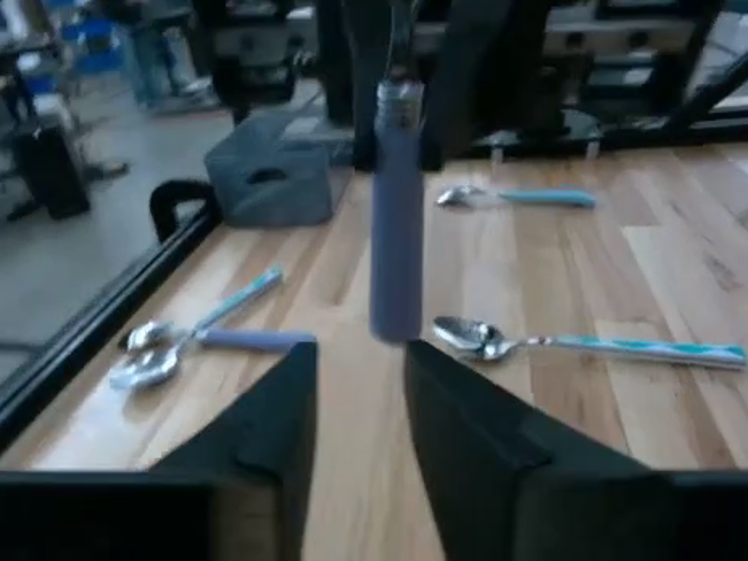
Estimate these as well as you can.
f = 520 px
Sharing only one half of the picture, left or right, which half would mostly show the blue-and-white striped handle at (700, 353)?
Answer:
right
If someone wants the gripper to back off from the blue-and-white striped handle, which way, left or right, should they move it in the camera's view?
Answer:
left
